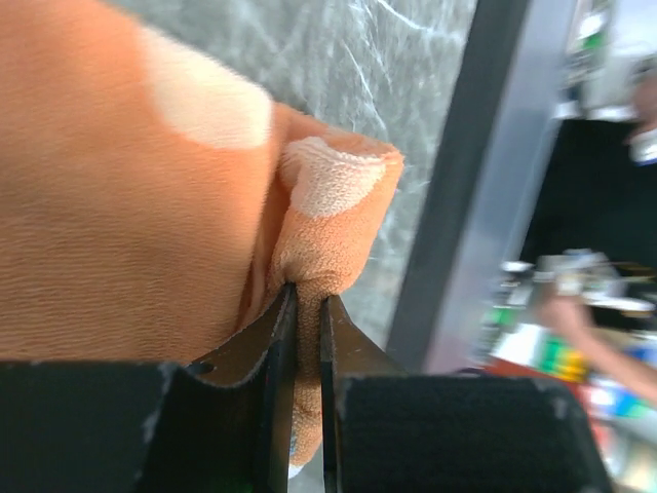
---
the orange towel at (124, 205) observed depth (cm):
9.2
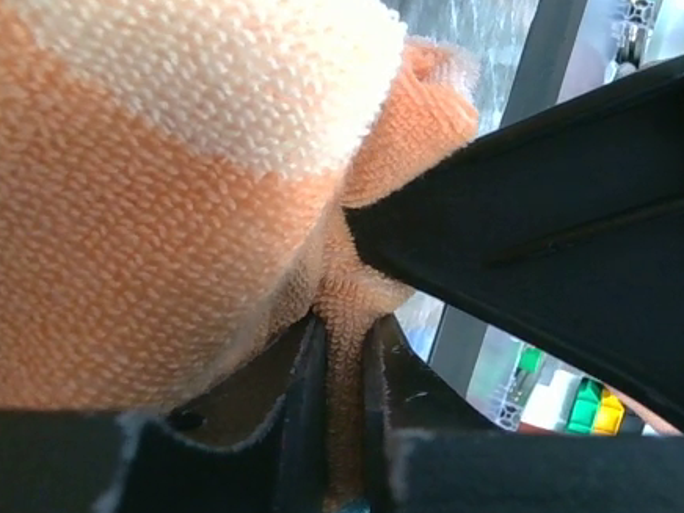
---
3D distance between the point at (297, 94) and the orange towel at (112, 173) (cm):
2.4
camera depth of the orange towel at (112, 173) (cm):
7.0
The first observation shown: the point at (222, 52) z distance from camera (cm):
11.3
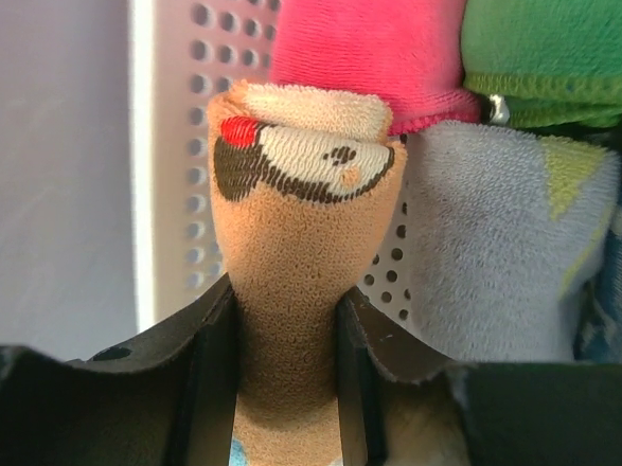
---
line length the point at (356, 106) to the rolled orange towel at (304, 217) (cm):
3.1
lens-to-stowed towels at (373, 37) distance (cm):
12.2
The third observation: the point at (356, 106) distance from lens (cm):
10.4
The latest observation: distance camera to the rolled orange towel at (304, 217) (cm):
10.3
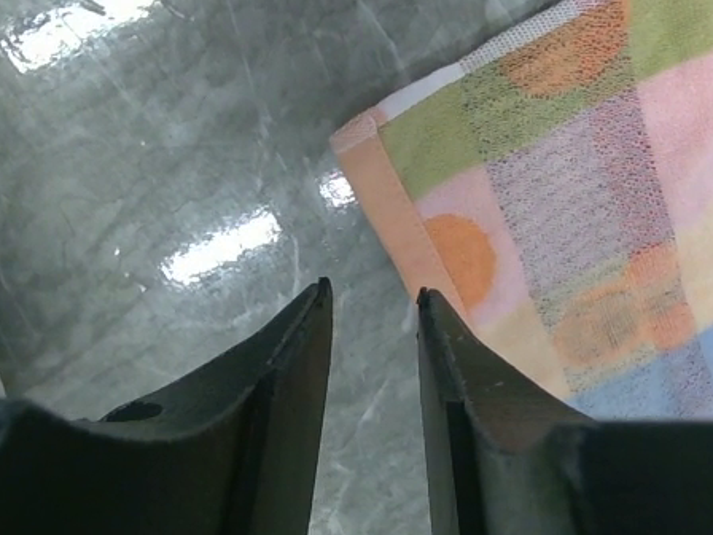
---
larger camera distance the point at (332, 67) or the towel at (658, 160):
towel at (658, 160)
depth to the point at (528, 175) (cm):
21.4
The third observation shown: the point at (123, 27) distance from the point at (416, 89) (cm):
10.2
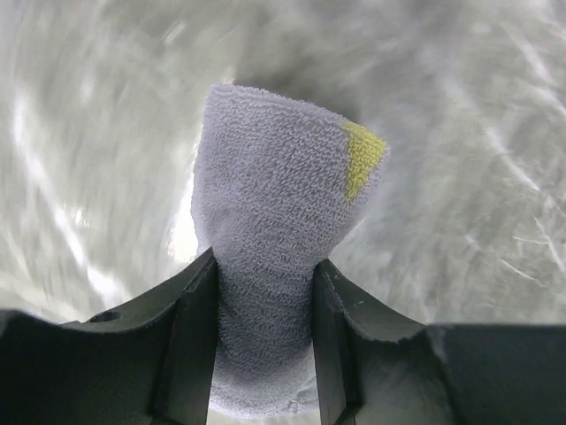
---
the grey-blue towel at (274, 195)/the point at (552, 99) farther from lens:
point at (552, 99)
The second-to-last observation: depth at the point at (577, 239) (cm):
23.1
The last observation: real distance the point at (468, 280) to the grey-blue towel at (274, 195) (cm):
12.4
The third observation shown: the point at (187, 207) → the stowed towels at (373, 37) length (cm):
9.3
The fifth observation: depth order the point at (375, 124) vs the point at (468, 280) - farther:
point at (468, 280)
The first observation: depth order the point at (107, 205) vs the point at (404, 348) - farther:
point at (404, 348)
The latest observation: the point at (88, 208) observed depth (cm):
16.1
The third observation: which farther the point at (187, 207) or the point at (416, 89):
point at (187, 207)
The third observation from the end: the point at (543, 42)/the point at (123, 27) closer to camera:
point at (543, 42)
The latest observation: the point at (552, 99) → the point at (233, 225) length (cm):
14.3
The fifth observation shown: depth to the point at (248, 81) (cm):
14.3
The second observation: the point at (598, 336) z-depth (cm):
11.3
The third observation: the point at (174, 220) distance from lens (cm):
16.2
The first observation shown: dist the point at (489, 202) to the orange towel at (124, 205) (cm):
41.1
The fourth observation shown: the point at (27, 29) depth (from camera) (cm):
17.1
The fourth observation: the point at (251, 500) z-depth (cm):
7.6
